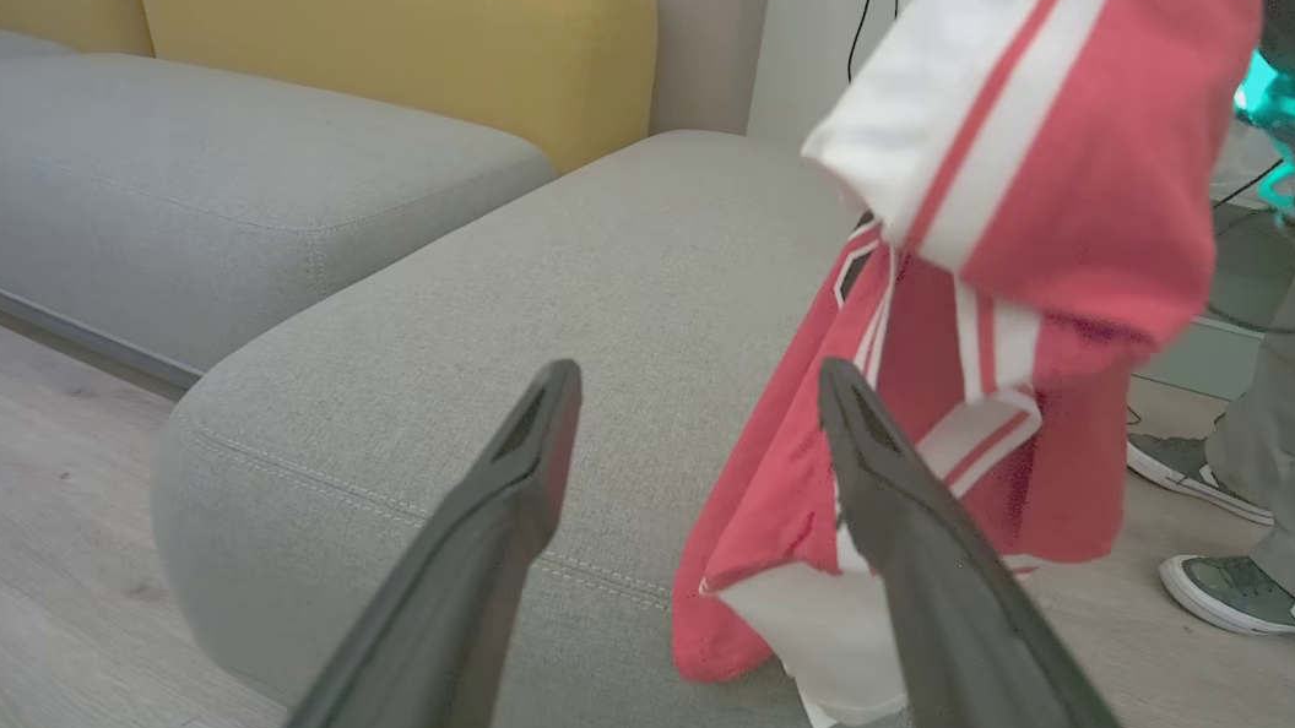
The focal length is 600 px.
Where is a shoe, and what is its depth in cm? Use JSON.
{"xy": [1223, 588], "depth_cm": 74.1}
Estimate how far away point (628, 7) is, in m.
1.09
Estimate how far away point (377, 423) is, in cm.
38.6
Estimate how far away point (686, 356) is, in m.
0.48
